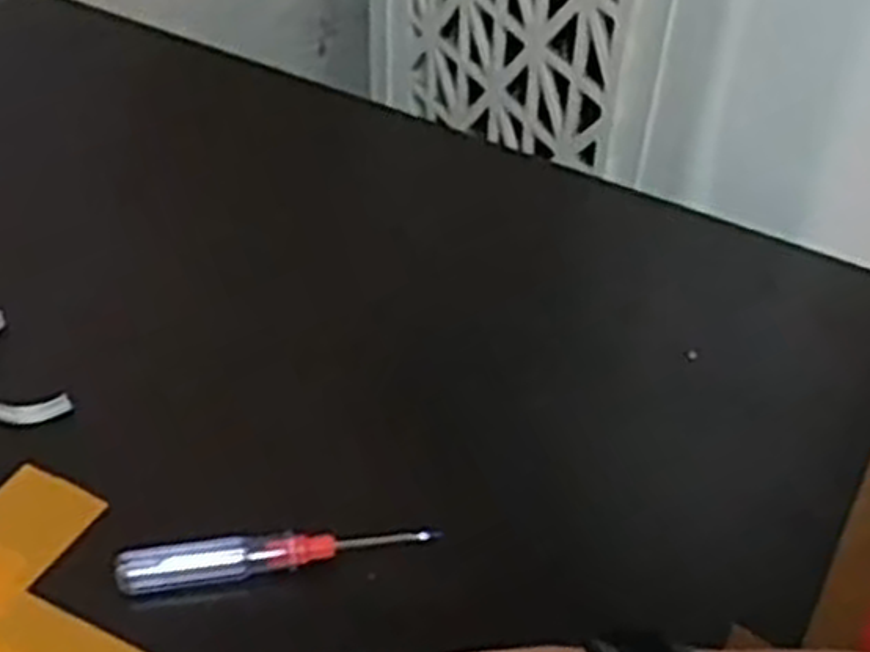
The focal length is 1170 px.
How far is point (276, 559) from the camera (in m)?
0.442
